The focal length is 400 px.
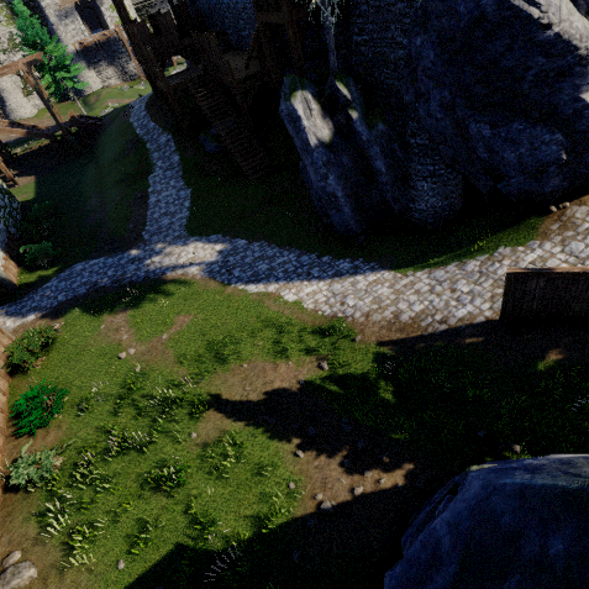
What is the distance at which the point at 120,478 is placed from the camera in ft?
39.0

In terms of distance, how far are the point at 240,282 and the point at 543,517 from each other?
1499 cm

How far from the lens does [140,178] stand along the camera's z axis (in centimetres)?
2795

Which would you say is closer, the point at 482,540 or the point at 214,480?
the point at 482,540

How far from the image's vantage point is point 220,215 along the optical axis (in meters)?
22.9

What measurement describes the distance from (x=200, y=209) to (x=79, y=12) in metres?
48.3

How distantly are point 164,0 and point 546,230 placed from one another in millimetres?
64484

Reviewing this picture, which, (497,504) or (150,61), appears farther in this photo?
(150,61)

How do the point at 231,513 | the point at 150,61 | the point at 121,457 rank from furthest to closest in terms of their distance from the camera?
the point at 150,61 → the point at 121,457 → the point at 231,513

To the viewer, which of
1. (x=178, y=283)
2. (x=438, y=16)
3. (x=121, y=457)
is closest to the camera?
(x=438, y=16)

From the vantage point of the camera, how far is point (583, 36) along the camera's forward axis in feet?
32.9

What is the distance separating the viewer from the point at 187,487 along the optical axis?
11121 millimetres

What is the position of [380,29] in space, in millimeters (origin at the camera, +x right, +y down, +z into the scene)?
(3447, -10496, 16445)

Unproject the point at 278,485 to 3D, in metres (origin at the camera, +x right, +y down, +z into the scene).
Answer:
(-0.44, 5.27, 10.48)

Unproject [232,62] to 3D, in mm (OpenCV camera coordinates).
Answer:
(-4096, -15268, 27409)

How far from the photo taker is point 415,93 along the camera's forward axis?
1400cm

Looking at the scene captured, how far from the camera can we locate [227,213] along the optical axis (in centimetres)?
2291

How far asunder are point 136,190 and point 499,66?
2260 centimetres

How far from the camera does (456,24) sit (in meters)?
10.7

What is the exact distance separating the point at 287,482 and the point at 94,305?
1411 cm

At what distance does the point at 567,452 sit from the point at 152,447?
1176 cm

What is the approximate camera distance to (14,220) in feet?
97.2
